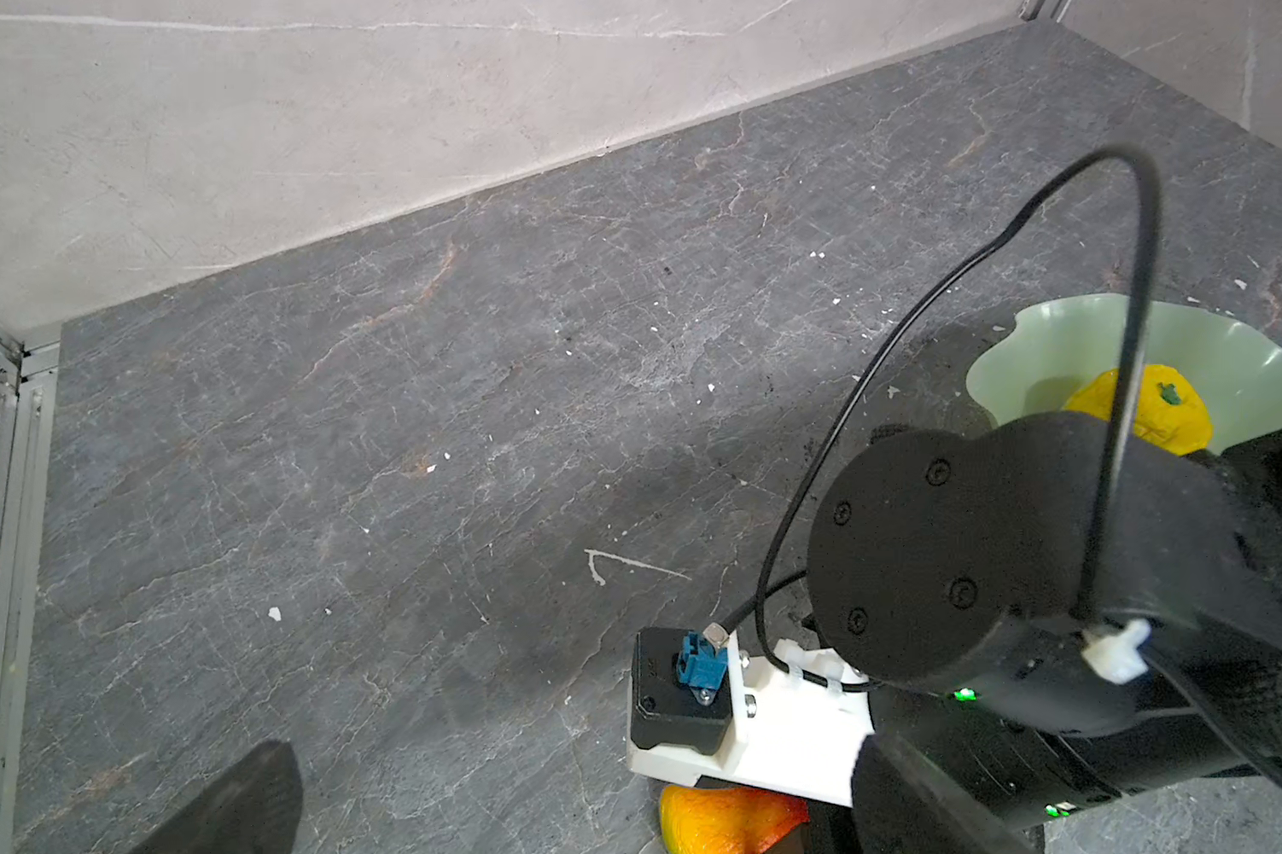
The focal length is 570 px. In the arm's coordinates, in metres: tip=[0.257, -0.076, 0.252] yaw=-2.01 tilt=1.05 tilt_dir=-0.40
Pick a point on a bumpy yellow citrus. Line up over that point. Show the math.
Bumpy yellow citrus: pixel (1168, 407)
Going straight down, the gripper lands at: (602, 835)
Error right in the picture: about 0.342 m
Error up in the picture: about 0.196 m
Picture right, in the arm's axes = (cos(yaw), sin(yaw)) = (cos(-2.01), sin(-2.01)) = (-0.425, -0.905)
Picture up, in the arm's axes = (-sin(yaw), cos(yaw)) = (0.905, -0.425)
Move = error right * picture right + error up * picture up = 0.342 * (-0.425, -0.905) + 0.196 * (0.905, -0.425) = (0.032, -0.393) m
Target = tip + move = (0.257, -0.076) + (0.032, -0.393) = (0.289, -0.469) m
Distance to move = sqrt(0.032^2 + (-0.393)^2) = 0.394 m
Lined up already (within 0.02 m)? 0.394 >= 0.02, so no
